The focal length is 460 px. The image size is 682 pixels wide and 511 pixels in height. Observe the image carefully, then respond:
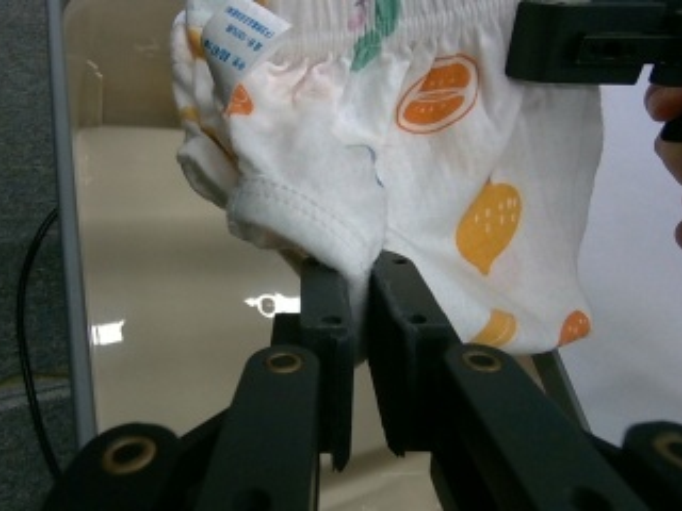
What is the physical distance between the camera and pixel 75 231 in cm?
13.6

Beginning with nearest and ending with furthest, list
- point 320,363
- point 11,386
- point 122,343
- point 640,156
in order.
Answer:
point 320,363, point 122,343, point 640,156, point 11,386

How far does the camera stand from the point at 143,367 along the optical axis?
209 mm

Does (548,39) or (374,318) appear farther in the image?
(548,39)

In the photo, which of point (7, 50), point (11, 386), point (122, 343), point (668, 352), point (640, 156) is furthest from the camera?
point (7, 50)

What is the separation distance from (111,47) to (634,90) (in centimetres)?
69.5

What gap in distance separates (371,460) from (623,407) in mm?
240

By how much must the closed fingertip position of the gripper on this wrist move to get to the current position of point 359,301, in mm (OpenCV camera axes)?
(0, 2, -18)

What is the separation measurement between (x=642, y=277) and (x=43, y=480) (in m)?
0.89

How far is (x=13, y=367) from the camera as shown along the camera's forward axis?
76.4cm

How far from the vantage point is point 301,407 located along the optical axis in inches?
2.36

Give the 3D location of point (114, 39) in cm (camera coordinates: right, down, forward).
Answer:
(-10.6, -10.2, 21.0)

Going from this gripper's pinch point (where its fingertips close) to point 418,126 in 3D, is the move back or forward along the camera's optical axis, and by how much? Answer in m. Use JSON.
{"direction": "forward", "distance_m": 0.028}

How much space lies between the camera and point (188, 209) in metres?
0.25

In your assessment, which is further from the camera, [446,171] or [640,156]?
[640,156]

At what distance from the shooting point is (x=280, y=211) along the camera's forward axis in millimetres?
85

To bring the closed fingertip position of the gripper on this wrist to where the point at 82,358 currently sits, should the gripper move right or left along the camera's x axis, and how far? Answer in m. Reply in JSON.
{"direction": "left", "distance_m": 0.075}

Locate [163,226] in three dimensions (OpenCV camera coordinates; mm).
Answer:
(-94, -15, 240)

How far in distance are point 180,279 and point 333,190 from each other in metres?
0.17

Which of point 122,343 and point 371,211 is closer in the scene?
point 371,211

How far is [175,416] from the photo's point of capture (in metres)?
0.21

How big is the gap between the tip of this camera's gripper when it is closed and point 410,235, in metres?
0.02

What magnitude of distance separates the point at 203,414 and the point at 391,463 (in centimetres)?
10.3

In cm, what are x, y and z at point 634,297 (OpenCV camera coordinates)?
(27.0, 3.8, 44.0)

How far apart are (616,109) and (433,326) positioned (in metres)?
0.65

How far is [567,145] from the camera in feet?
0.56

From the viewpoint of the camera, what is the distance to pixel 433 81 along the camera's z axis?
5.70 inches
